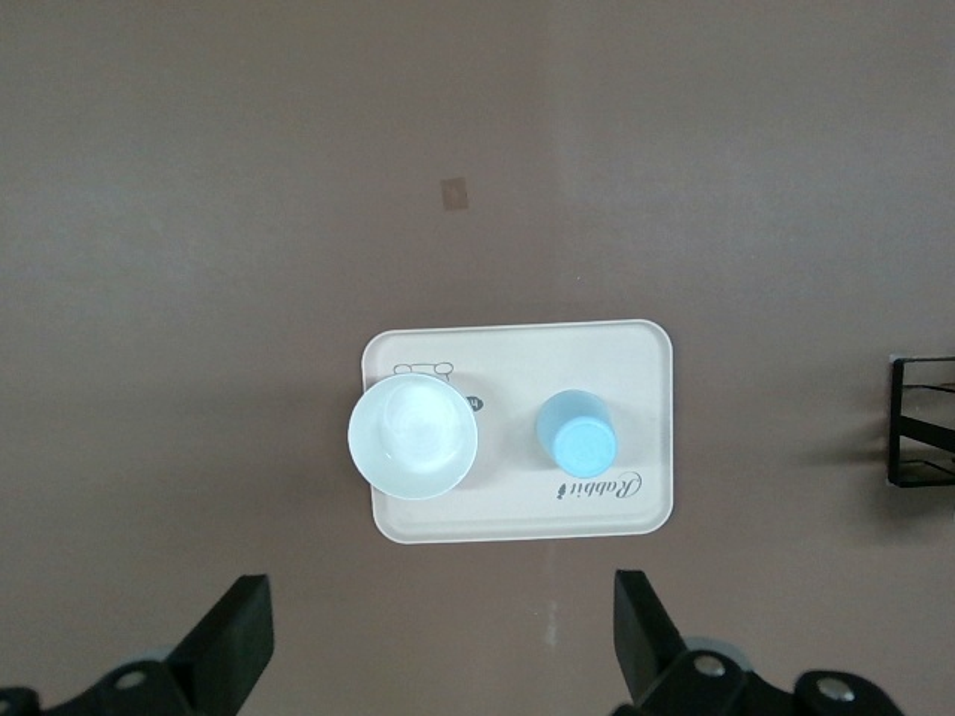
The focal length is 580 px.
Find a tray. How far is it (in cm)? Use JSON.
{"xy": [515, 495], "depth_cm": 59.4}
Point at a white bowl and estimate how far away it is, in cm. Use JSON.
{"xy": [412, 425], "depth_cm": 57.2}
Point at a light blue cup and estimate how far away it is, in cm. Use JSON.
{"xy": [575, 428], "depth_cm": 48.9}
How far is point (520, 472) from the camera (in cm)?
59.1
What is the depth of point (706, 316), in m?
0.57
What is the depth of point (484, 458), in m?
0.59
